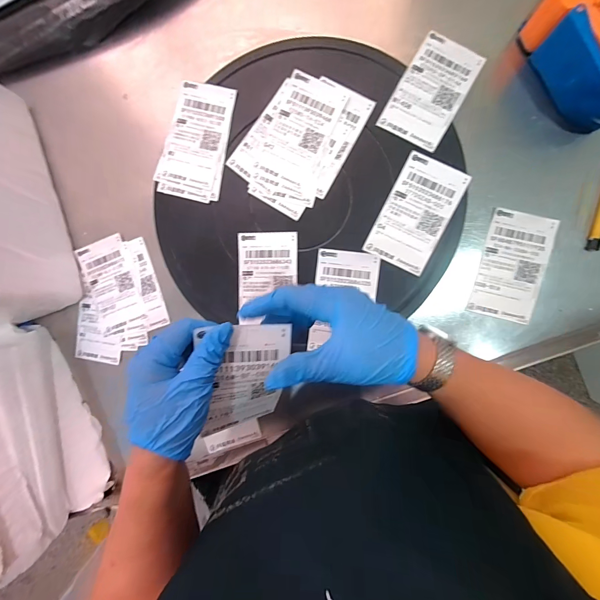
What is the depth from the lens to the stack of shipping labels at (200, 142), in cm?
42.8
